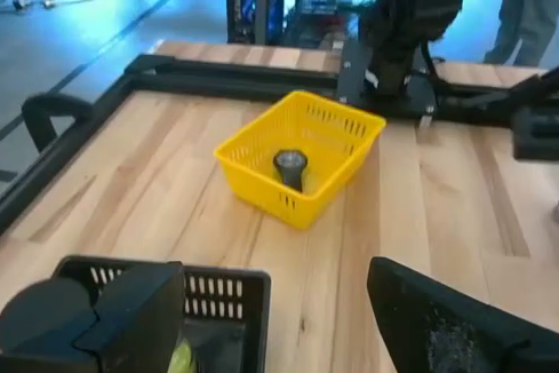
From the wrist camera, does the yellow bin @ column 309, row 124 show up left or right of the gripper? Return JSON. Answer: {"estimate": "right"}
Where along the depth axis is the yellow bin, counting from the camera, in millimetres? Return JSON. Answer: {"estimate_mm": 441}
